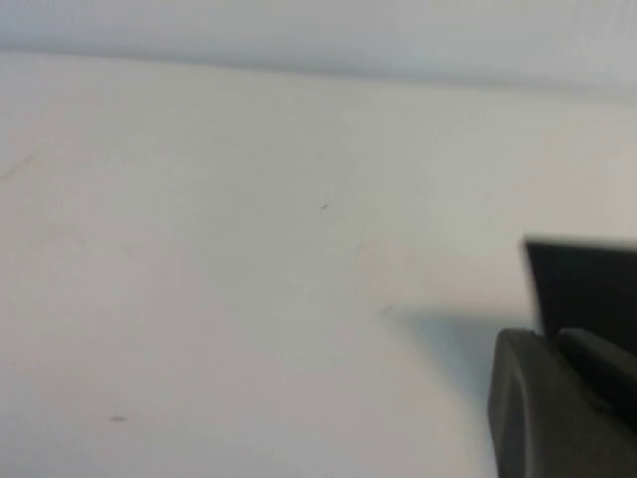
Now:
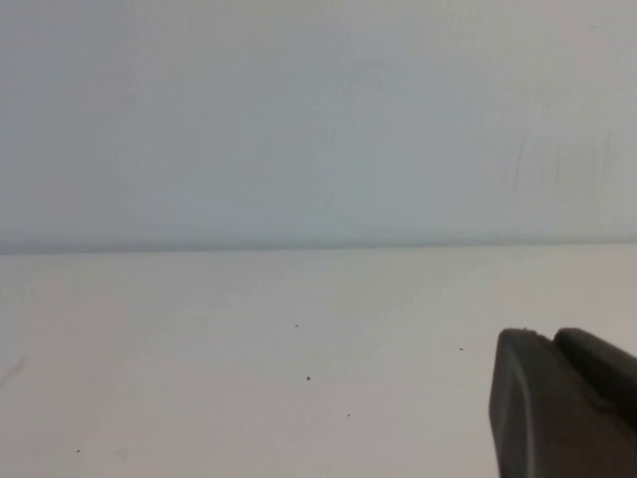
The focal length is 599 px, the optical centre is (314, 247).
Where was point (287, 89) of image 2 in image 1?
out of view
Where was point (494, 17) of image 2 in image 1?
out of view
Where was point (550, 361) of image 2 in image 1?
on the gripper
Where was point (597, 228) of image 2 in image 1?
out of view
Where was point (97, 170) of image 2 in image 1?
out of view
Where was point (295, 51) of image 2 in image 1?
out of view
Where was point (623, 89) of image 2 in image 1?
out of view
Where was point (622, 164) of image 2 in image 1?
out of view
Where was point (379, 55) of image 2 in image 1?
out of view
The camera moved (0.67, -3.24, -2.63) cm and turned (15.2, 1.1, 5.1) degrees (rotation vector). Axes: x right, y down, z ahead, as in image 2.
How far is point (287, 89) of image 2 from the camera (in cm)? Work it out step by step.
Same point in image 1: out of view, so can't triangulate
Depth ≈ 65.3 cm
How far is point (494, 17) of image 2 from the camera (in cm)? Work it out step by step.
Same point in image 1: out of view, so can't triangulate
Depth ≈ 63.1 cm
